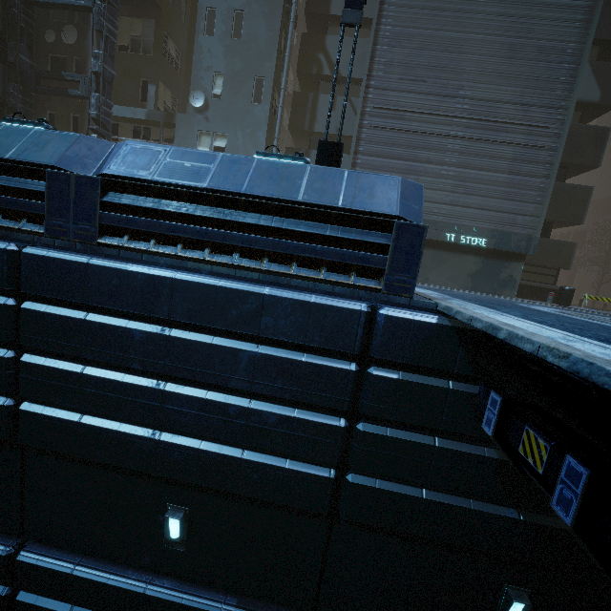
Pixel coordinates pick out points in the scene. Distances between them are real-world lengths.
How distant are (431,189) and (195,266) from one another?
13158mm

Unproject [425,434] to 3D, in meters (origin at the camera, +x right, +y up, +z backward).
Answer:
(1.90, -2.05, -4.85)

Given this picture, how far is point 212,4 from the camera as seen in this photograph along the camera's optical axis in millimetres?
15875

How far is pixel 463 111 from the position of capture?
1395 cm

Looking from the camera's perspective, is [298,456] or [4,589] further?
[4,589]

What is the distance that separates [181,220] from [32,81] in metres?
18.3

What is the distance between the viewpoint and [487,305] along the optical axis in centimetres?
620

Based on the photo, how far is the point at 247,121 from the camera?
1647 cm

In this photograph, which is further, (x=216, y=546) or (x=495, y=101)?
(x=495, y=101)

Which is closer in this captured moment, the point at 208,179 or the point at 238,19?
the point at 208,179

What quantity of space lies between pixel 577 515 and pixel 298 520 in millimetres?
4323

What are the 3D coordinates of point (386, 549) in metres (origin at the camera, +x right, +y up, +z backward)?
(1.40, -4.25, -5.32)

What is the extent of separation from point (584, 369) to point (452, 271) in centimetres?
1448

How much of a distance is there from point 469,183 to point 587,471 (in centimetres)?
1486

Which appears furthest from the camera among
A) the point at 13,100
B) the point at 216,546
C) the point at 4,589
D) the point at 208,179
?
the point at 13,100

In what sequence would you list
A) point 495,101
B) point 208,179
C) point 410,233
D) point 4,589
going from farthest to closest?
point 495,101 > point 4,589 > point 208,179 > point 410,233

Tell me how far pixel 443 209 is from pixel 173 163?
1300 cm

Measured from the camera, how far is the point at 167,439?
527 centimetres

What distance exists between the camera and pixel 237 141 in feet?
54.7

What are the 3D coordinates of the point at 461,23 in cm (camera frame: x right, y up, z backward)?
(689, 1246, -1349)

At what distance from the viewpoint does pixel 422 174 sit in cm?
1450

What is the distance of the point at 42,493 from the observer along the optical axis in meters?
5.96

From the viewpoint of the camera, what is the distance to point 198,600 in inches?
225
